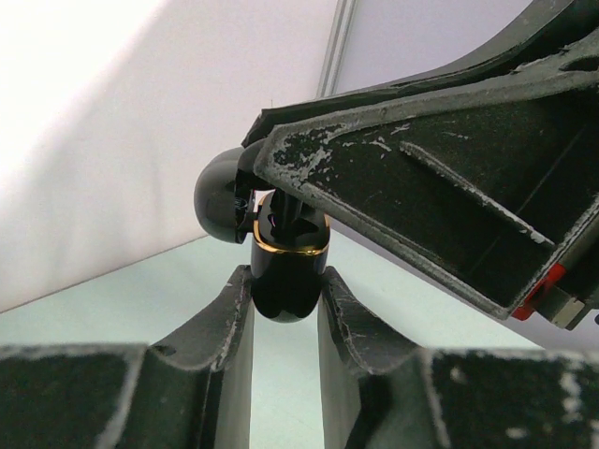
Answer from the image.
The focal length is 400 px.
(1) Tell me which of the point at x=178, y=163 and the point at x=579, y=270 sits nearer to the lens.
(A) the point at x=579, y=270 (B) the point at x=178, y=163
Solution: (A) the point at x=579, y=270
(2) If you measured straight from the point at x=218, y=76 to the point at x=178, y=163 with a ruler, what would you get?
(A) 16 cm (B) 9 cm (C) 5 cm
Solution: (A) 16 cm
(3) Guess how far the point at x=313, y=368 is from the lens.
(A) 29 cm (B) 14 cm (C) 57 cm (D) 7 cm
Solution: (C) 57 cm
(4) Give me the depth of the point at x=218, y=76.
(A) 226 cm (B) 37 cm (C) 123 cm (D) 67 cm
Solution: (D) 67 cm
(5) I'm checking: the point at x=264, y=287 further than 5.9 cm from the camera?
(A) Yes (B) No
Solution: (A) Yes
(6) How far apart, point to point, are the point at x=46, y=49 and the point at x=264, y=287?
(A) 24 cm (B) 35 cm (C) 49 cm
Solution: (C) 49 cm
